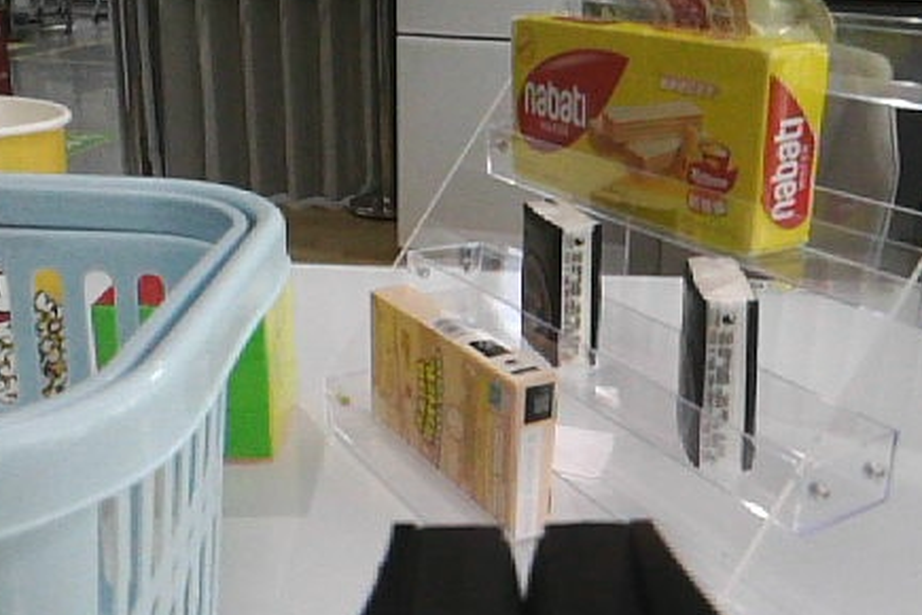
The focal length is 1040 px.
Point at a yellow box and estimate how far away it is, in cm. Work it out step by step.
Position in the image: (677, 130)
Opposite edges: (653, 224), (673, 30)
Span in pixels = √((673 − 653)² + (224 − 30)²) = 195 px
True span ≈ 9.2 cm
Distance = focal length × true span / span in pixels = 1040 × 9.2 / 195 = 49.1 cm
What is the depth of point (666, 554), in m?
0.11
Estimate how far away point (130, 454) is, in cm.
21.5
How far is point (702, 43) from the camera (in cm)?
46.4
